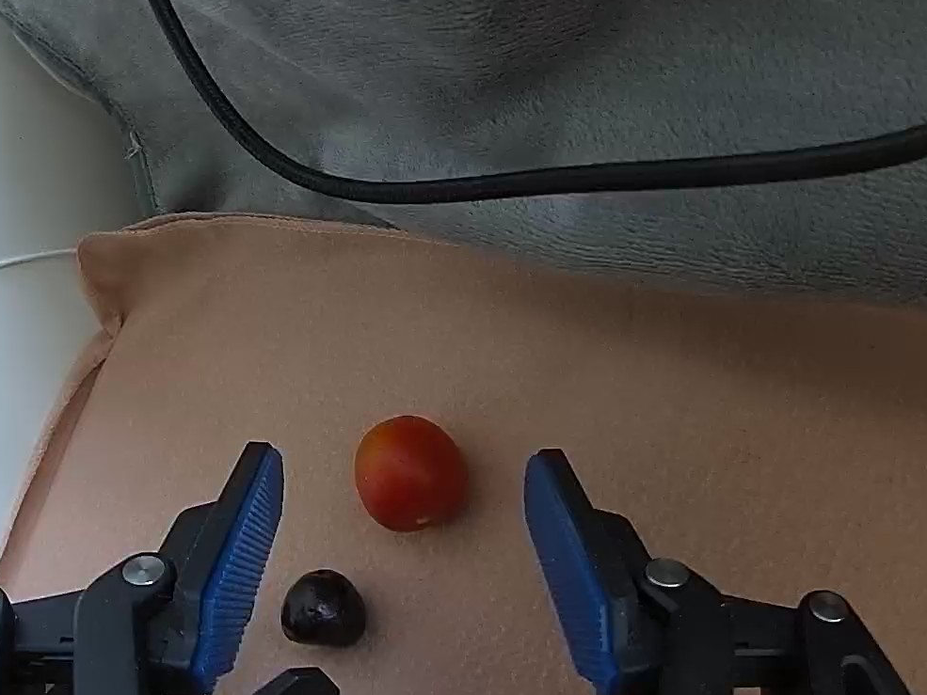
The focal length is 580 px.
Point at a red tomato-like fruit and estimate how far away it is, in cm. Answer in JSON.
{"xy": [411, 467], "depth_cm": 15.0}
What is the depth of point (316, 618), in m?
0.147
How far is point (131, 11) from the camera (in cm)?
16.8
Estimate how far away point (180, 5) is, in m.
0.152
